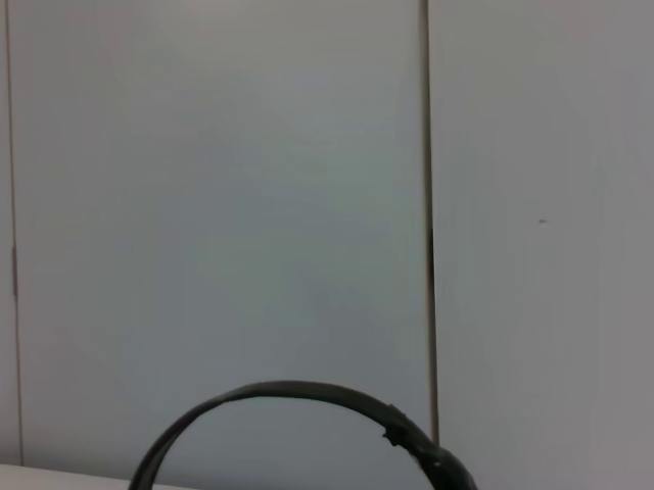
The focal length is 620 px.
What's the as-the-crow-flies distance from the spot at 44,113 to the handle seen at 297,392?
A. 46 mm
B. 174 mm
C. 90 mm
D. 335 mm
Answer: D. 335 mm
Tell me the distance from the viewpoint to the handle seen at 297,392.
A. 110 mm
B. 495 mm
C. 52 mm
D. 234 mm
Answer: B. 495 mm
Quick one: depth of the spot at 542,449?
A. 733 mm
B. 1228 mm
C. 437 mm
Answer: C. 437 mm
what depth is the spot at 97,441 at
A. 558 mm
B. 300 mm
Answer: A. 558 mm
